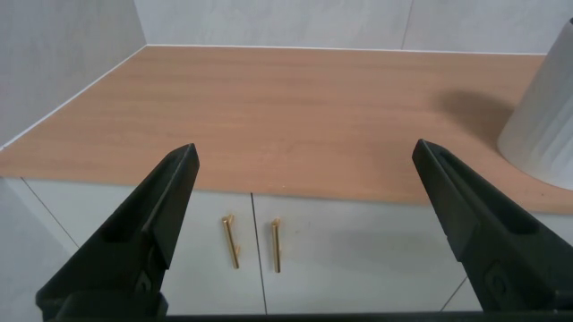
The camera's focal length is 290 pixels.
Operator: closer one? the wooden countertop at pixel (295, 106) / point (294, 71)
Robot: The closer one is the wooden countertop at pixel (295, 106).
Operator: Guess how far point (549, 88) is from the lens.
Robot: Estimated at 38.9 centimeters.
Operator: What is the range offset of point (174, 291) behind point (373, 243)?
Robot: Something like 27.4 centimeters.
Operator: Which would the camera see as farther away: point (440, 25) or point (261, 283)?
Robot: Point (440, 25) is the more distant one.
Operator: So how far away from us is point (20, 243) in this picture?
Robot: I'd say 55.9 centimeters.
